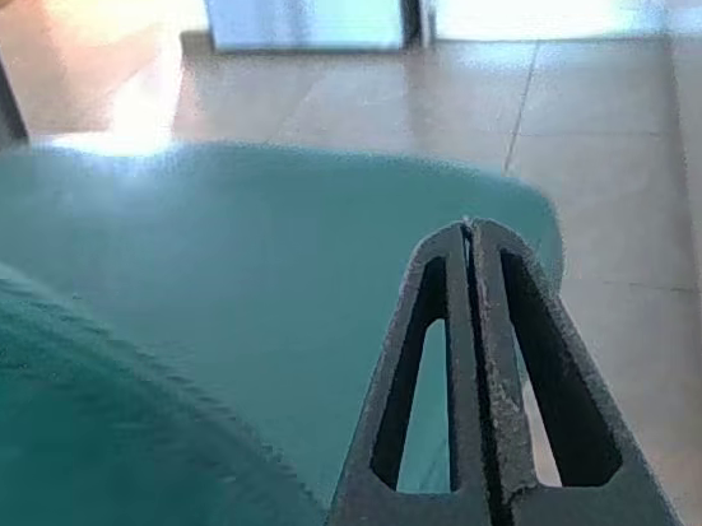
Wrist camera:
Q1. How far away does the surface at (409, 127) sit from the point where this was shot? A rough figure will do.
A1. 79 in

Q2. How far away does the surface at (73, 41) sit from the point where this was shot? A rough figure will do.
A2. 112 in

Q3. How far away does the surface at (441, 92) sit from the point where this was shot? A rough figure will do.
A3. 87 in

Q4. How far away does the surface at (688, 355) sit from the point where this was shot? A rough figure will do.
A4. 48 in

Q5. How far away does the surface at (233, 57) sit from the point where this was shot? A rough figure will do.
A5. 101 in

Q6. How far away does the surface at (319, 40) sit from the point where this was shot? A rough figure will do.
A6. 101 in

